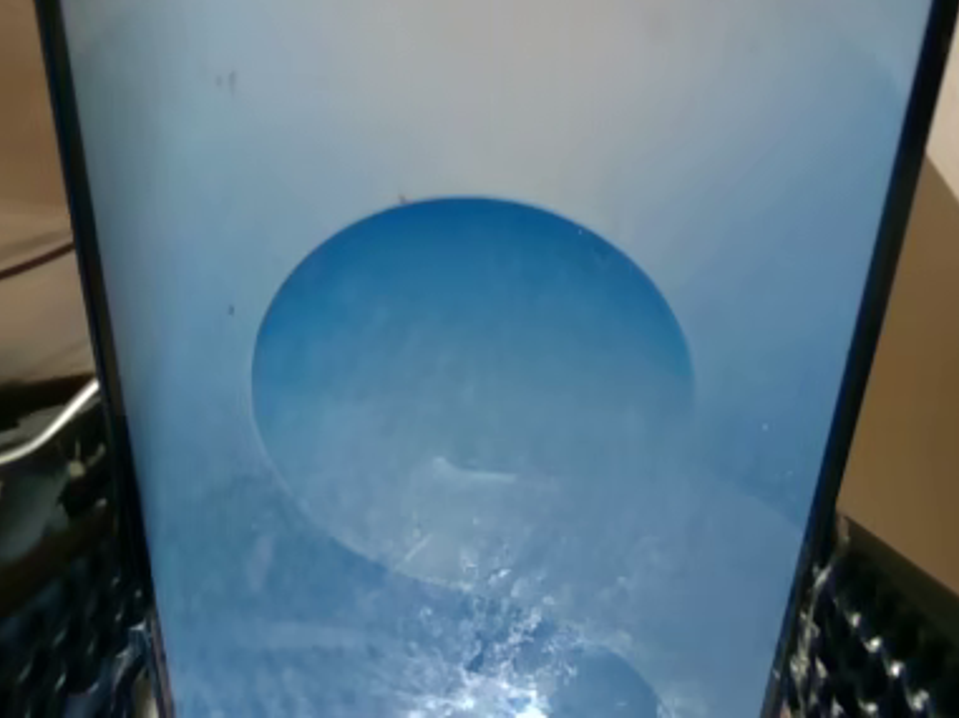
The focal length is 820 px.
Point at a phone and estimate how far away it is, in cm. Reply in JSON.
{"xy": [492, 102], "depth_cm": 6.8}
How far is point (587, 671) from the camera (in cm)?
9.0
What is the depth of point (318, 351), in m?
0.08
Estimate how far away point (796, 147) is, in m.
0.07
